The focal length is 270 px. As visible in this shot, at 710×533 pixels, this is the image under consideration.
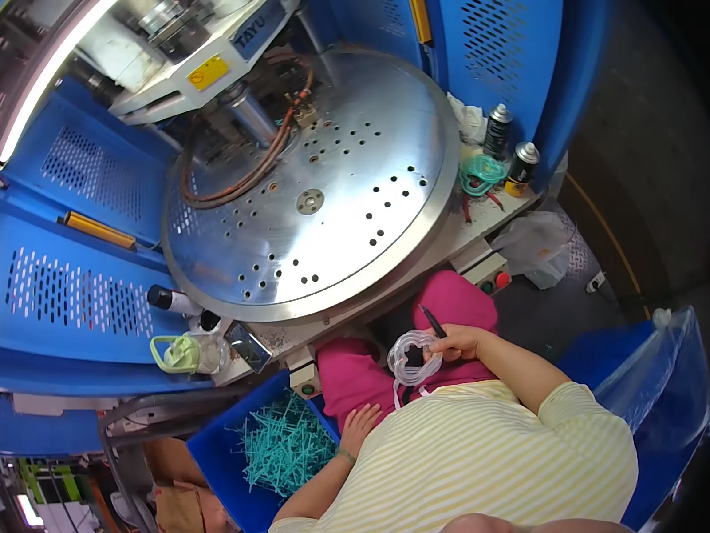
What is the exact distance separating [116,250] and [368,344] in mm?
899

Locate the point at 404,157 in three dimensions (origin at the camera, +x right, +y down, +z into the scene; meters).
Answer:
(0.128, -0.270, 0.632)

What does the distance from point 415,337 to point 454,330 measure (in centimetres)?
8.3

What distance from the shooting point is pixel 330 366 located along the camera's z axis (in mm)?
684

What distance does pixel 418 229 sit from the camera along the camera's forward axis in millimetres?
587

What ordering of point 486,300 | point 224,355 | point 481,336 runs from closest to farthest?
point 481,336
point 486,300
point 224,355

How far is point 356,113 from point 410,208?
0.359m

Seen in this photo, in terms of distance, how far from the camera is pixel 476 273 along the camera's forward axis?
0.650 meters

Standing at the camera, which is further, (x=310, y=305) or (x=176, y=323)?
(x=176, y=323)

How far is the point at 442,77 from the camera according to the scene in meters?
0.690

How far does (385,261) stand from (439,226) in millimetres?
194

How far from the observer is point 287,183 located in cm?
70.3

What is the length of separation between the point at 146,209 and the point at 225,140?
1.503 feet

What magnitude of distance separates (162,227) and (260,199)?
0.470 metres

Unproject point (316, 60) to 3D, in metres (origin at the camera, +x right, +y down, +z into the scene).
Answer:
(-0.129, -0.851, 0.875)

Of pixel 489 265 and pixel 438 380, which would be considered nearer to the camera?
pixel 438 380

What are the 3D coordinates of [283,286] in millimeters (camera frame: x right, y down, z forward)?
(-166, 47, 620)

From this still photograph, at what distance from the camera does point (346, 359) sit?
2.256 feet

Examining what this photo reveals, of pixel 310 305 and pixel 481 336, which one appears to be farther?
pixel 310 305

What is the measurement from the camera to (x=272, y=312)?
24.07 inches

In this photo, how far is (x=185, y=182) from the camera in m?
0.838

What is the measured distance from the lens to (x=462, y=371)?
0.502 meters

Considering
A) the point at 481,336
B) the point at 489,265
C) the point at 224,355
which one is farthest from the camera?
the point at 224,355
